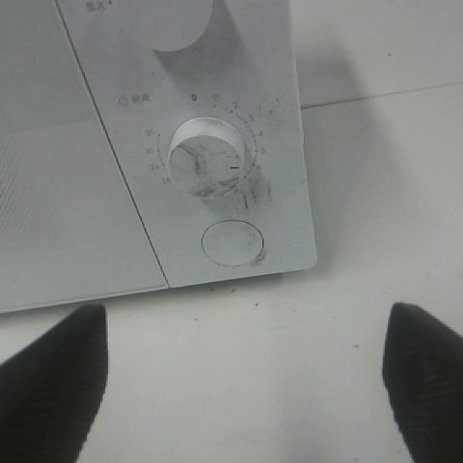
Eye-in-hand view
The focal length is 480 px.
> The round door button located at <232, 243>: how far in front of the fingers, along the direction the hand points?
14.9 cm.
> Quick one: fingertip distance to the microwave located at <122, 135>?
14.6 cm.
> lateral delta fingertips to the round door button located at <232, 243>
Left: 0.5 cm.
